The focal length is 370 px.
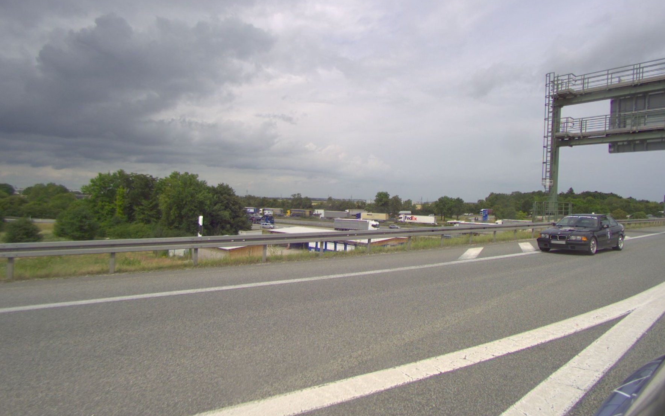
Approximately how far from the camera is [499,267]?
373 inches

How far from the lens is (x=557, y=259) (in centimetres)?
1099

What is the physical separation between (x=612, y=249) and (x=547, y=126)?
15761 millimetres

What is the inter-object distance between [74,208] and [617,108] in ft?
294

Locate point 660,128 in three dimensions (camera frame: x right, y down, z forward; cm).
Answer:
(2009, -472, 2317)

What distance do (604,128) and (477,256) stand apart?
66.2 ft

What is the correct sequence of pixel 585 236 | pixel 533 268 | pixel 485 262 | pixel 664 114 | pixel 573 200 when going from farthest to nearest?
pixel 573 200, pixel 664 114, pixel 585 236, pixel 485 262, pixel 533 268

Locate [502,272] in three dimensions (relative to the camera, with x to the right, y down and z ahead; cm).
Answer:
(391, 144, 868)

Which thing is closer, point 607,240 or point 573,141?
point 607,240

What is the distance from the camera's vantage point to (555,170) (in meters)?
27.4

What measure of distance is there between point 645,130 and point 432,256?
2136 cm

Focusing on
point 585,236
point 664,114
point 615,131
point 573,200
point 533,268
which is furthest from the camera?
point 573,200

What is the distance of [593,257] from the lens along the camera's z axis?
11287 mm

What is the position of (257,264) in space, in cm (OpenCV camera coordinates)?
(-201, 147, 995)

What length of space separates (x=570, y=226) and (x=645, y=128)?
55.9ft

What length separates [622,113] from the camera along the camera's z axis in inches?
992

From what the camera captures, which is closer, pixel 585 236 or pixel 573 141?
pixel 585 236

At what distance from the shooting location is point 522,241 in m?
17.0

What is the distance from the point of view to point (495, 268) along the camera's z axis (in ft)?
30.1

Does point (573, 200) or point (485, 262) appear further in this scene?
point (573, 200)

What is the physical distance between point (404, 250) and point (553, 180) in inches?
725

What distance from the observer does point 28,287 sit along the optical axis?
23.8 ft

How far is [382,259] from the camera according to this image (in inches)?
423
